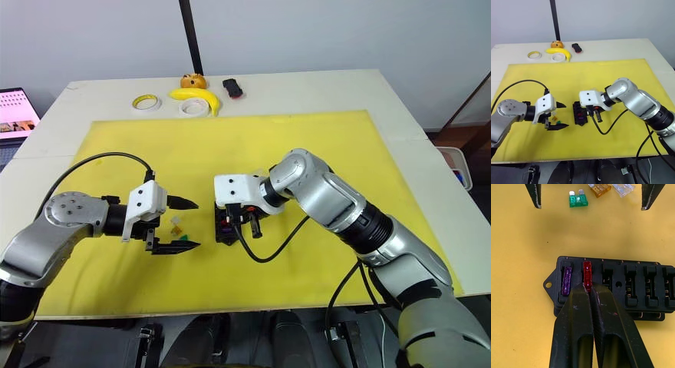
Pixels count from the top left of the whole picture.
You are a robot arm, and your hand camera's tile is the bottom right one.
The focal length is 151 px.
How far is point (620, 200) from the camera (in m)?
0.15
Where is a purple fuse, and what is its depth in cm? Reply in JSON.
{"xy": [566, 280], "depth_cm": 10.6}
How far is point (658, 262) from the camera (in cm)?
13.7
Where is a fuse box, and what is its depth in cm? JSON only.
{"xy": [616, 288], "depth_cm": 10.9}
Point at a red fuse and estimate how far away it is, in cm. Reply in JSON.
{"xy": [587, 273], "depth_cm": 10.4}
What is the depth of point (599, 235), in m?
0.14
